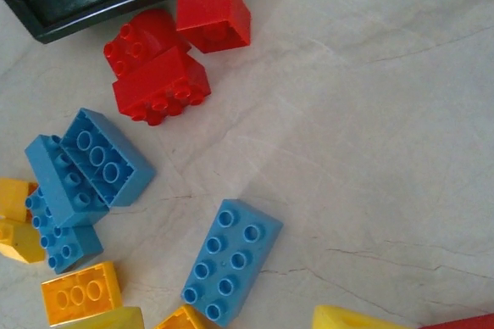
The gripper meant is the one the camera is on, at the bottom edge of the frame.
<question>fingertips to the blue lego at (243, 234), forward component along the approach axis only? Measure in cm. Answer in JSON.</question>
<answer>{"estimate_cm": 7.6}</answer>
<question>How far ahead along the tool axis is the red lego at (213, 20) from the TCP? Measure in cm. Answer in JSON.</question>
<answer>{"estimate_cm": 12.5}</answer>
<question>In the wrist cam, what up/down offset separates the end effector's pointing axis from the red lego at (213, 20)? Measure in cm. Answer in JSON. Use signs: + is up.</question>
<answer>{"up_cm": 7.9}</answer>
